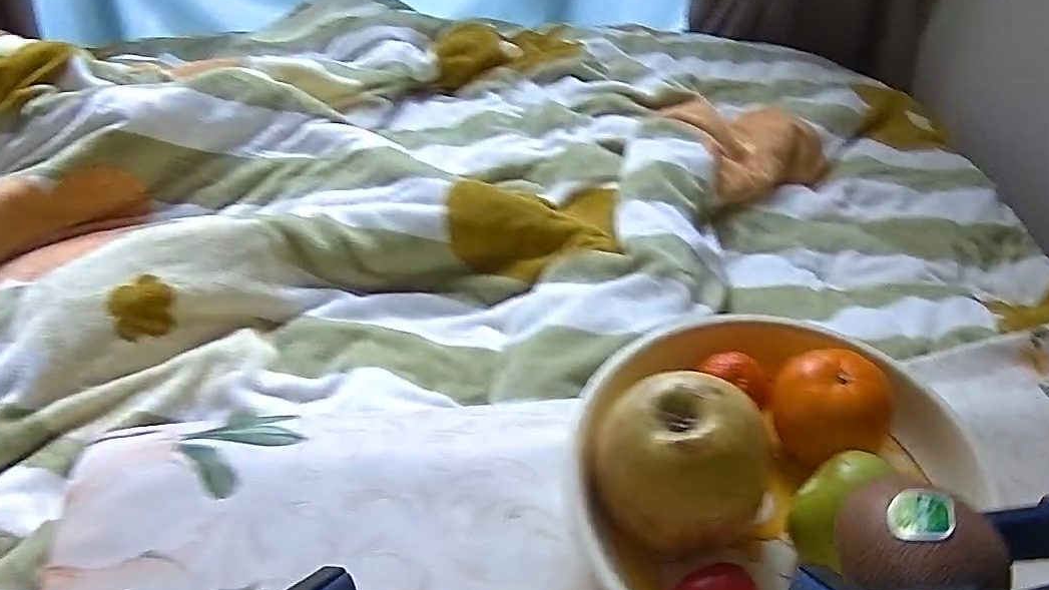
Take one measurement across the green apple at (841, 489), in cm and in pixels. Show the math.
Actual size ≈ 4.9 cm
Edges: (800, 559), (864, 451)
Size in the image = √((864 - 800)² + (559 - 451)²) = 126 px
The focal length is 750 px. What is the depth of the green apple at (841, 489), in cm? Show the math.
Distance from the camera = focal length · actual size / size in the image = 750 · 4.9 / 126 = 29.2 cm
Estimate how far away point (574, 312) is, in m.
0.589
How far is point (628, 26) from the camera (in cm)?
116.2
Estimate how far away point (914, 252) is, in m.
0.795
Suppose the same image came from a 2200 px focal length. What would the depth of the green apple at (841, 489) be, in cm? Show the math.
Distance from the camera = focal length · actual size / size in the image = 2200 · 4.9 / 126 = 85.6 cm
